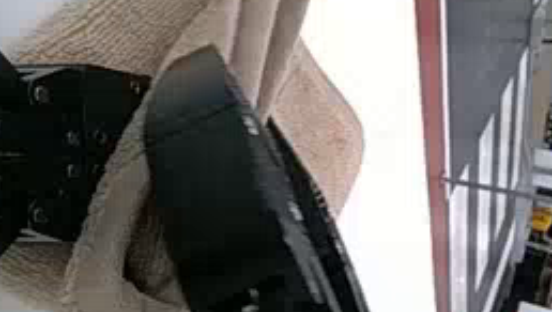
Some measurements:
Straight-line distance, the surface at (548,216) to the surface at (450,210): 19.6 ft.
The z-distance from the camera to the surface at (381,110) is 1.4 ft.
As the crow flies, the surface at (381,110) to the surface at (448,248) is 13.1 ft.
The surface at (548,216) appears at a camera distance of 27.6 ft.
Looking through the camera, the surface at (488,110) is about 14.9 ft away.
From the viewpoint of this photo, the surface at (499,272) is 22.4 ft away.
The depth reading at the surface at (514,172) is 20.7 ft.
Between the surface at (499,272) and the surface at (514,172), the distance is 5.5 ft.
